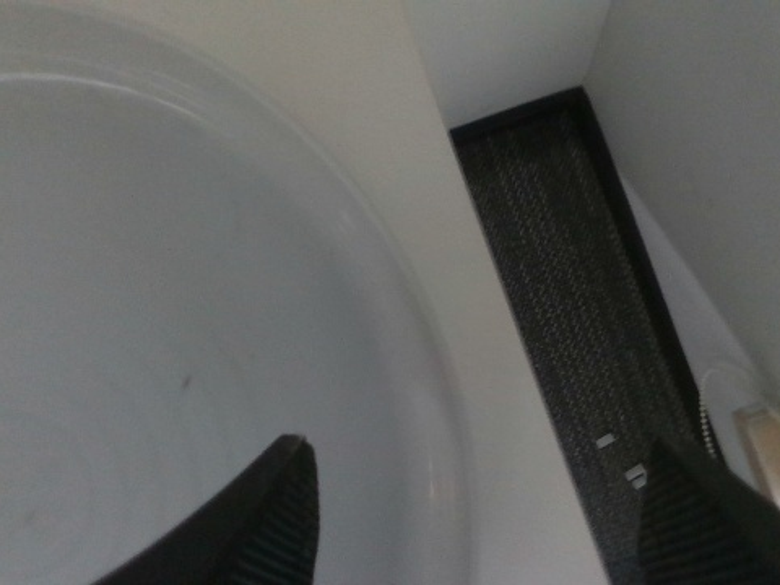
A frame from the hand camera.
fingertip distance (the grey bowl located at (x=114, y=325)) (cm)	9.6
